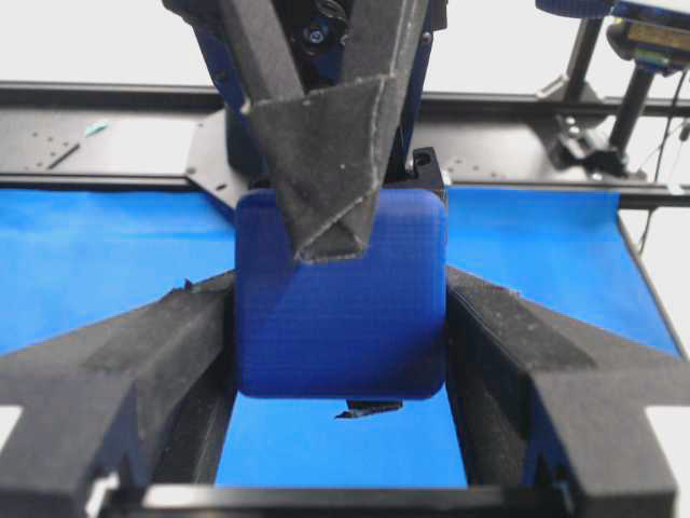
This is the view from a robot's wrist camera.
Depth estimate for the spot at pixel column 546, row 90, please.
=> 0.787 metres
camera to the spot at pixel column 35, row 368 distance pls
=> 0.096 metres
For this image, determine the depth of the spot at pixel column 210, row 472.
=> 0.136 metres
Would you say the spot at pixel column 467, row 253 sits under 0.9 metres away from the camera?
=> yes
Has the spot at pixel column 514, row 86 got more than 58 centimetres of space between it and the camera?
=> yes
